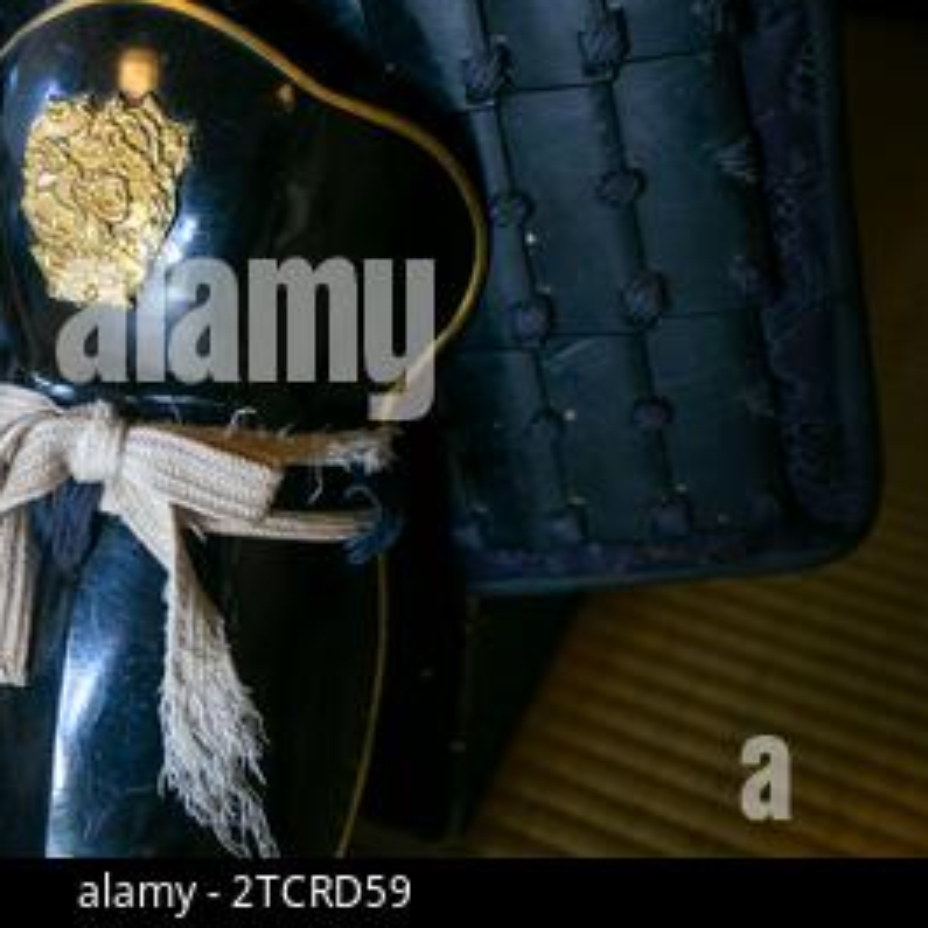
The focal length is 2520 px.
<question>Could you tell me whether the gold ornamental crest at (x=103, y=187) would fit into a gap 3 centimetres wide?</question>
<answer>No.</answer>
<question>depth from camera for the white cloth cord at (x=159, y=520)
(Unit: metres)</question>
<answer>Somewhere near 0.691 metres.</answer>
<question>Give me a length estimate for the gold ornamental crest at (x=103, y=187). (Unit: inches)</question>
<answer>Roughly 2.8 inches.</answer>
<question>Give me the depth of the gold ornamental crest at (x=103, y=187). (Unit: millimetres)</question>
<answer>Approximately 692 millimetres.</answer>
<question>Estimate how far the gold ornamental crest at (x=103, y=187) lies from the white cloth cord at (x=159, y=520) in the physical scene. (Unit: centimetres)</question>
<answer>Around 9.2 centimetres, point to point.</answer>
